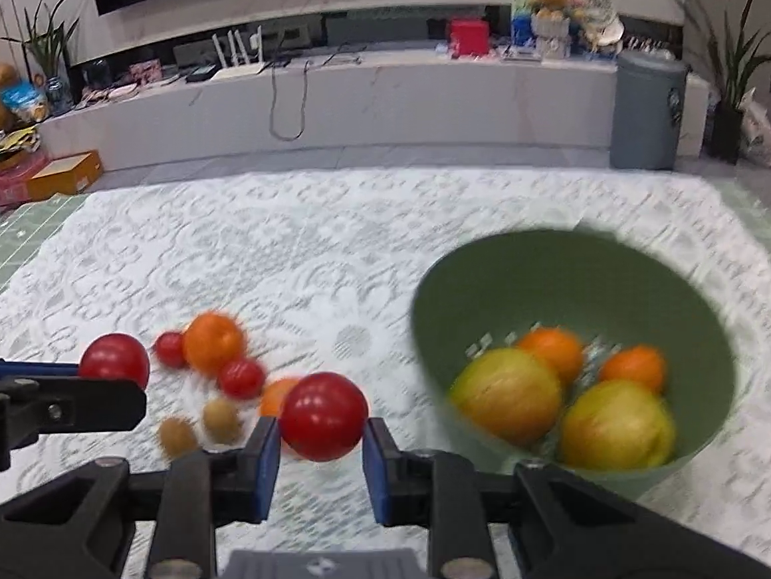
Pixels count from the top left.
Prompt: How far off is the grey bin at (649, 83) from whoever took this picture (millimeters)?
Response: 1178 mm

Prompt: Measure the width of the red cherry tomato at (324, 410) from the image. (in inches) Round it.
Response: 1 in

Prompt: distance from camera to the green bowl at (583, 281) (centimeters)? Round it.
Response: 32 cm

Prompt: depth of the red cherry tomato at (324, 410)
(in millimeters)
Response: 143 mm

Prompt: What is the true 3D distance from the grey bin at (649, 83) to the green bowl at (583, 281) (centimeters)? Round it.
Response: 137 cm

